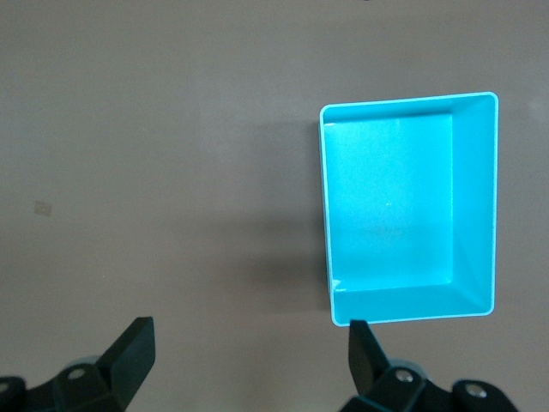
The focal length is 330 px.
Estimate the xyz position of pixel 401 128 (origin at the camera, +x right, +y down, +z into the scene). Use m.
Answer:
(0.205, -0.129, 0.542)

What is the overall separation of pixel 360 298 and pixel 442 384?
24.6 centimetres

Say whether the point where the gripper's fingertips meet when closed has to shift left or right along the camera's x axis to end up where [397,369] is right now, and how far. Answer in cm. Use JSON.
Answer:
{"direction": "right", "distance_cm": 5.1}

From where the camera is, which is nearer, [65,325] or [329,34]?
[329,34]

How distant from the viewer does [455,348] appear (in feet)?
1.97

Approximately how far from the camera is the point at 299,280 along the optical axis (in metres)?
0.58

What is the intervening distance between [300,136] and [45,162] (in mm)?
434

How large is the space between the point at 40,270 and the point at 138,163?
0.879 ft

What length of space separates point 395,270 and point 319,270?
0.13 meters

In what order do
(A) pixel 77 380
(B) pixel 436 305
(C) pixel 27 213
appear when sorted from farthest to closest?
(C) pixel 27 213, (B) pixel 436 305, (A) pixel 77 380

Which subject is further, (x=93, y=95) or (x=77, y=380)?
(x=93, y=95)

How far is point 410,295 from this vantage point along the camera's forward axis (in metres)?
0.55

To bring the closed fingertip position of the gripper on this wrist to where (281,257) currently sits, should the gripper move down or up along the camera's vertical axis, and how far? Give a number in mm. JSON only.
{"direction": "down", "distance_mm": 27}

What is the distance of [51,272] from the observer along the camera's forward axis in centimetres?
58.8

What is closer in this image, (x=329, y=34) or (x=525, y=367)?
(x=329, y=34)

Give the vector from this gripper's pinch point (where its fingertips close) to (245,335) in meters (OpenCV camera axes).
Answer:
(-0.045, 0.172, 0.437)

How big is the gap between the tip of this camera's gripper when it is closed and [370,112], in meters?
0.42

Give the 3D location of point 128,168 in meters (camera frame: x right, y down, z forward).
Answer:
(-0.251, -0.065, 0.559)

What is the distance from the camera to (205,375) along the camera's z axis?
0.61 m

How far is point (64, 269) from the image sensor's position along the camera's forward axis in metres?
0.59

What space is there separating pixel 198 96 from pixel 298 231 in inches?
10.93

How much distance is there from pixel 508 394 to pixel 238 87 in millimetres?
735

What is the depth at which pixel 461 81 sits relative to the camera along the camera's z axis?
1.744 ft

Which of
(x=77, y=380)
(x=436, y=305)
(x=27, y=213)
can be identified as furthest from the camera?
(x=27, y=213)

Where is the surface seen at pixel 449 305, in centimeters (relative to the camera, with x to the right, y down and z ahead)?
(27.2, 15.3, 51.6)

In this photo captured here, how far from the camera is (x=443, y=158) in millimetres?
548

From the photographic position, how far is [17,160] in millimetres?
559
